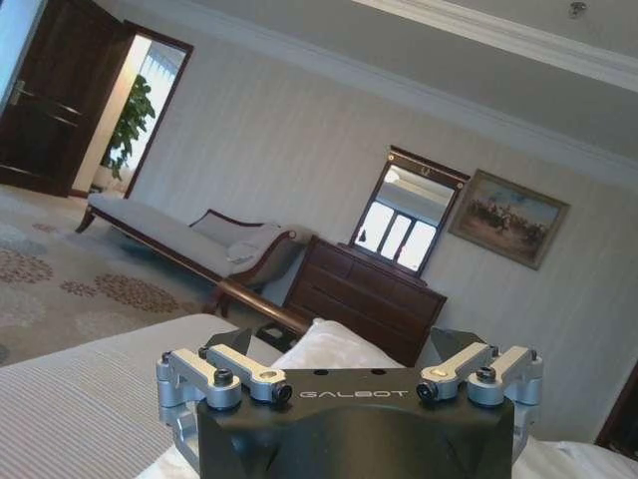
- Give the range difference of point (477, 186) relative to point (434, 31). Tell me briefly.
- Point (477, 186) is farther by 0.80 metres.
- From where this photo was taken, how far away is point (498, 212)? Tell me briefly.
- About 3.36 metres from the camera.
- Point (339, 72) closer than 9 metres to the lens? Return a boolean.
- true
